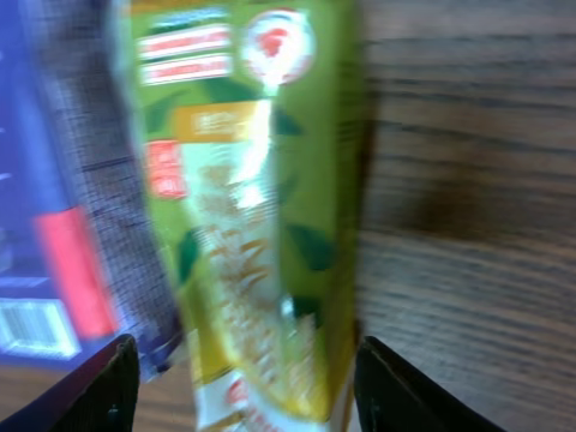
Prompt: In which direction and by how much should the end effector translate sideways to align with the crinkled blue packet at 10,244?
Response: Left by 6.9 cm.

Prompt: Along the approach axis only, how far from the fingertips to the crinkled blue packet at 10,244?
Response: Around 2.7 cm.

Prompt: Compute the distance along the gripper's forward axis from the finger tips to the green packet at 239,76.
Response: Around 2.3 cm.

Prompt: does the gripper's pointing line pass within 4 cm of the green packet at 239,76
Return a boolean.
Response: False

